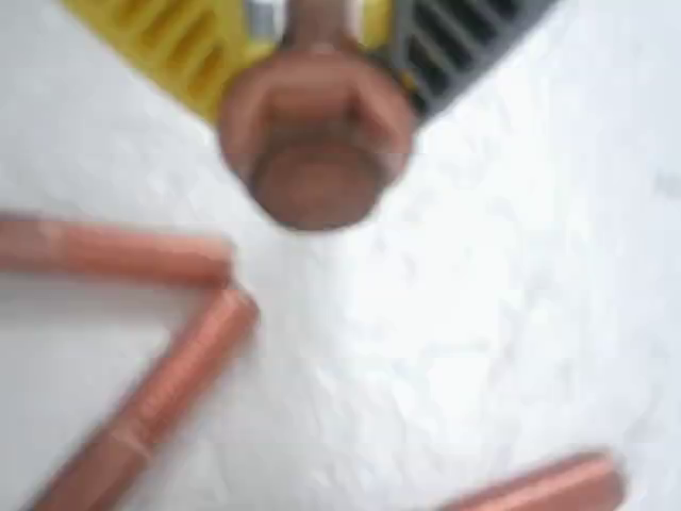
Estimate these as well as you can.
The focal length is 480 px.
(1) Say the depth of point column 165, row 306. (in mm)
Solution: Close to 180 mm.
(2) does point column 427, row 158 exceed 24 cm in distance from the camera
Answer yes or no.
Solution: no
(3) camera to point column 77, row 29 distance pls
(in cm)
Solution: Its depth is about 14.6 cm.
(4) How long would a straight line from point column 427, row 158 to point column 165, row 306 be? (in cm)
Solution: Estimated: 10.8 cm.
